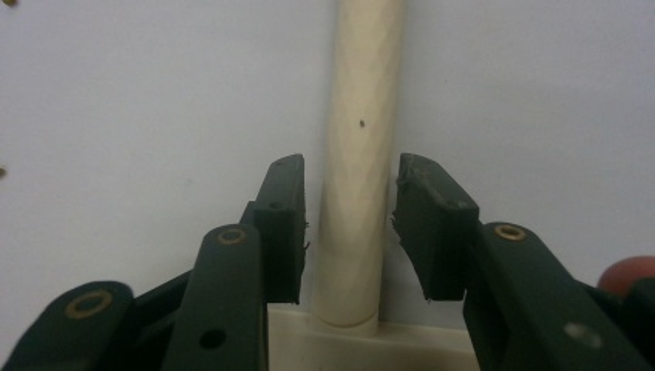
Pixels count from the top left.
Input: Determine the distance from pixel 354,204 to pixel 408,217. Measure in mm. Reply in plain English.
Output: approx 15 mm
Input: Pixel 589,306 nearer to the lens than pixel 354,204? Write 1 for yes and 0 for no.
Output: 1
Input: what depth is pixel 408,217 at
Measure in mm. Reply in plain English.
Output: The camera is 90 mm from pixel 408,217.
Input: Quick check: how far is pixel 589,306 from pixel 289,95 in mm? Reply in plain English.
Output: Around 107 mm, point to point.
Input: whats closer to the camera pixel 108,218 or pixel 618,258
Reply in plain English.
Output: Pixel 618,258, it seems.
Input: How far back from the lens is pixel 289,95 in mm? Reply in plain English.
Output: That's 127 mm.
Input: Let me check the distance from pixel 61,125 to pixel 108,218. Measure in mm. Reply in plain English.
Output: It comes to 46 mm.
